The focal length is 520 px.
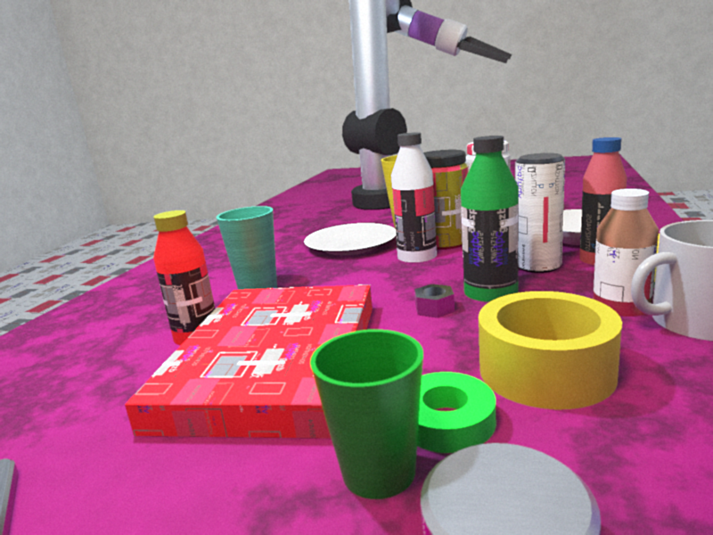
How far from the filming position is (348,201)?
3.601ft

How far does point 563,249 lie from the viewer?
0.69 m

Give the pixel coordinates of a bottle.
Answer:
[624, 251]

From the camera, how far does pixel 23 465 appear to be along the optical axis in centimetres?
37.5

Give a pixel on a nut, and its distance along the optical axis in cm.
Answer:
[434,303], 52.8 cm

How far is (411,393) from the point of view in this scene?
0.29 metres

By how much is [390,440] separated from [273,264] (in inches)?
14.60

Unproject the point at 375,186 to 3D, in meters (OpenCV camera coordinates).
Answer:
(0.037, -0.156, 1.009)

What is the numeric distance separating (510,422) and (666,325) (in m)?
0.20

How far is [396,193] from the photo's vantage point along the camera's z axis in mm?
682

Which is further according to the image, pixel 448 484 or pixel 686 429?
pixel 686 429

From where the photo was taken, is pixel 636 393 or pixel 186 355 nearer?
pixel 636 393

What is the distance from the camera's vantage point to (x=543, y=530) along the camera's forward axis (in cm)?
23.6

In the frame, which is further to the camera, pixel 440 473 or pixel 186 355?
pixel 186 355

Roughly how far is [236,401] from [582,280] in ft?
1.34

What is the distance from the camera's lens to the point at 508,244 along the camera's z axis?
21.15 inches

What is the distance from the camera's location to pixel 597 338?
1.203 ft

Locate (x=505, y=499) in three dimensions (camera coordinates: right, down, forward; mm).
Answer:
(73, 113, 255)

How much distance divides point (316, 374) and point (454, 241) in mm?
476

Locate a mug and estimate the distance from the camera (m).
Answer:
[680, 280], 0.443 m
